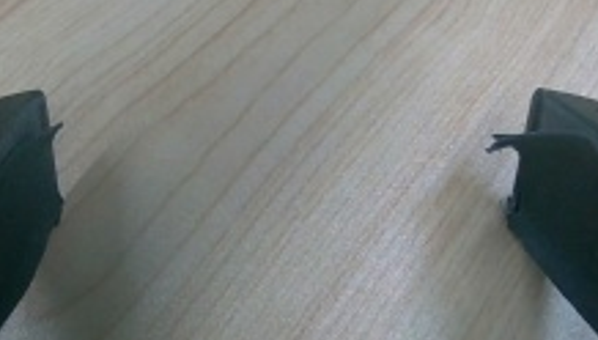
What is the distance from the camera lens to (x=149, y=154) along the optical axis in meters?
0.108

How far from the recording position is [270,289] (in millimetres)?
101

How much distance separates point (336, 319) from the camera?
101 millimetres

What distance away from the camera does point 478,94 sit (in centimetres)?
11.7

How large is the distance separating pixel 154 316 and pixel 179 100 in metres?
0.040

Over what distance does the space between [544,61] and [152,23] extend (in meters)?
0.078

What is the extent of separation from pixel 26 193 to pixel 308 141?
5.1 cm

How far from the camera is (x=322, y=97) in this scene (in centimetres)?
11.4

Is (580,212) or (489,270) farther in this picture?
(489,270)

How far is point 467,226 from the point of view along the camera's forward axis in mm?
108

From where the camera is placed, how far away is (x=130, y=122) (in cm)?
10.9

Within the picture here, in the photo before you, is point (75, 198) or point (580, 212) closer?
point (580, 212)

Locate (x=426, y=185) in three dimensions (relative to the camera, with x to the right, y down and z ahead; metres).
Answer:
(0.023, 0.003, 0.110)

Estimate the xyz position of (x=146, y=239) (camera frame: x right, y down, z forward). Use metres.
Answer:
(-0.027, 0.012, 0.102)

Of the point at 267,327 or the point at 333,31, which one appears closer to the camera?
the point at 267,327

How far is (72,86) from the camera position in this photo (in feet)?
0.364

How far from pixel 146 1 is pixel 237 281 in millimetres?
60

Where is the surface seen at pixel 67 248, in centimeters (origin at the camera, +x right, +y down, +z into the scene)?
(-4.0, 1.4, 10.1)

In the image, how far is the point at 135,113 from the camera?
110mm

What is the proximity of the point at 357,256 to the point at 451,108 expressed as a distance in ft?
0.113

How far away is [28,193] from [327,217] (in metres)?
0.050
